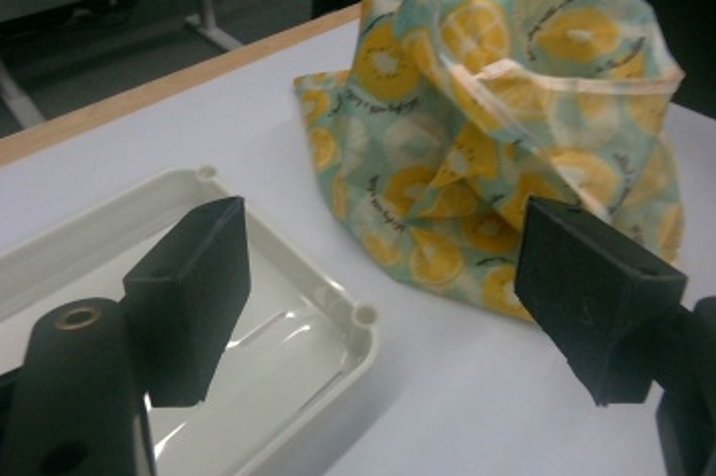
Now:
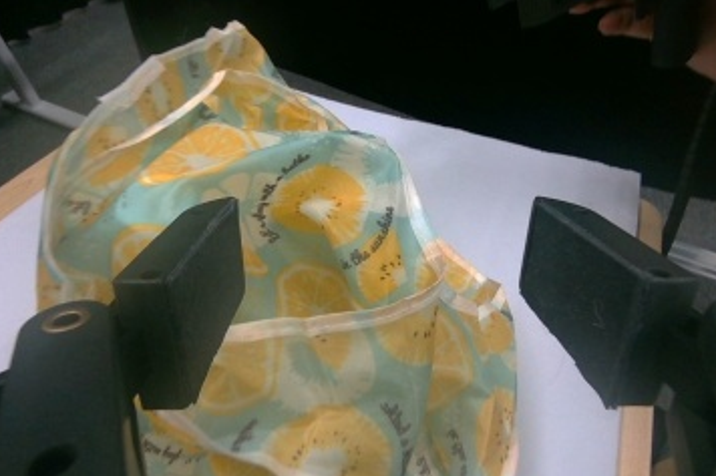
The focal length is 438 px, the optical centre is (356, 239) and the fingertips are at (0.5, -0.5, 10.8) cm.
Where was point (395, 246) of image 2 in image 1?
[640, 63]
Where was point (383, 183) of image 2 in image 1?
[636, 26]
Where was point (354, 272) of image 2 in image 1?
[606, 73]
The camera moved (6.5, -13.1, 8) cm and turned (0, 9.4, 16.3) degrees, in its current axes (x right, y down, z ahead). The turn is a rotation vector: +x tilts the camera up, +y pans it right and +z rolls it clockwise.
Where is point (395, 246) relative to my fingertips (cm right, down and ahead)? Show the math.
Match in image 1: (640, 63)
Lens distortion: small
Corrected for the turn = (640, 63) rotated by (0, -9.4, -16.3) degrees = (494, 19)
Parallax in y = 19 - 246 = -227 px
Pixels from centre = 19 - 239 = -220 px
Depth = (focal length * move down - pixels from centre * move ahead) / parallax = (438 * (-13.1) - (-220) * 8) / (-227) = (-5737.8 - (-1760)) / (-227) = -3977.8 / (-227) = 17.5 cm
Right of the camera = (x - centre x) * depth / focal length = (395 - 356) * 17.5 / 438 = 1.6 cm
Down from the camera = (y - centre y) * depth / focal length = (246 - 239) * 17.5 / 438 = 0.3 cm
Offset = (right, down, depth) - fingertips = (1.6, 0.3, 17.5) - (0.5, -0.5, 10.8) = (1.1, 0.8, 6.7) cm
Would closing now pinch that exact spot? no
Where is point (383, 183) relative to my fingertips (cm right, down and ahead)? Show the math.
Match in image 1: (636, 26)
Lens distortion: small
Corrected for the turn = (636, 26) rotated by (0, -9.4, -16.3) degrees = (481, -14)
Parallax in y = -14 - 183 = -197 px
Pixels from centre = -14 - 239 = -253 px
Depth = (focal length * move down - pixels from centre * move ahead) / parallax = (438 * (-13.1) - (-253) * 8) / (-197) = (-5737.8 - (-2024)) / (-197) = -3713.8 / (-197) = 18.9 cm
Right of the camera = (x - centre x) * depth / focal length = (383 - 356) * 18.9 / 438 = 1.2 cm
Down from the camera = (y - centre y) * depth / focal length = (183 - 239) * 18.9 / 438 = -2.4 cm
Offset = (right, down, depth) - fingertips = (1.2, -2.4, 18.9) - (0.5, -0.5, 10.8) = (0.7, -1.9, 8.1) cm
Would closing now pinch that exact spot? no
